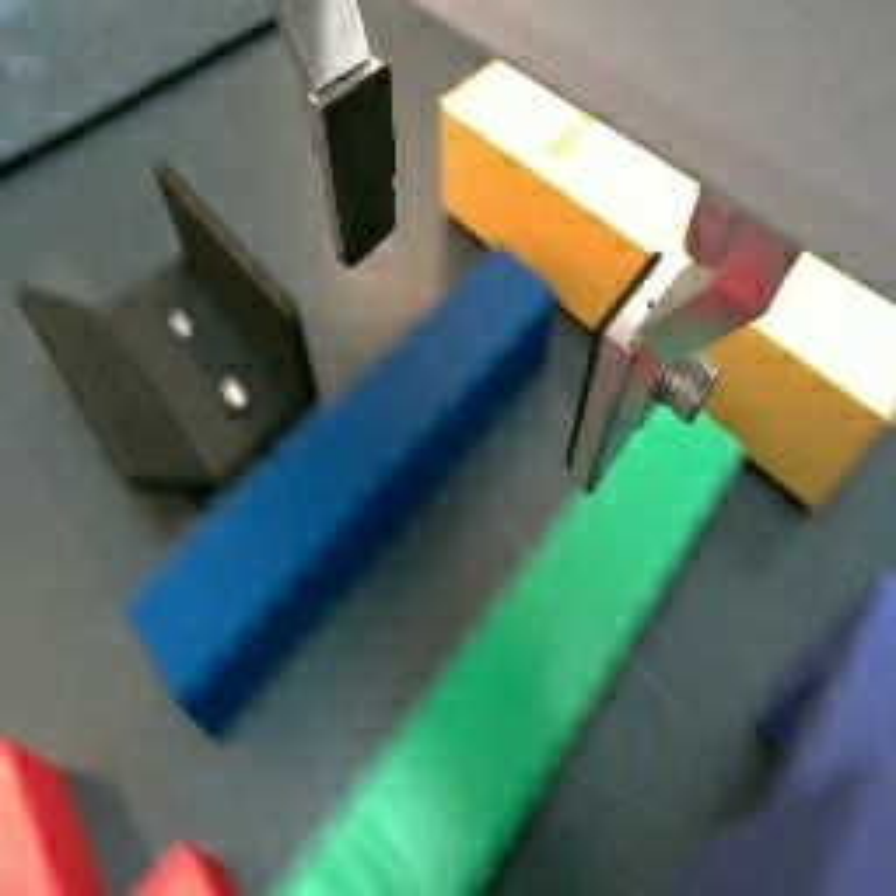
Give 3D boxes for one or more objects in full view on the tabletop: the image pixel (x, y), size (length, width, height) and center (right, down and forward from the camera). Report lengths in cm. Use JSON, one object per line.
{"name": "blue block", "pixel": [264, 565], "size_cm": [19.5, 4.2, 3.7], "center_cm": [-3.1, 0.5, 23.4]}
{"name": "black metal bracket", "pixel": [204, 362], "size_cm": [11.8, 8.6, 4.8], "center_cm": [-13.4, -3.8, 25.9]}

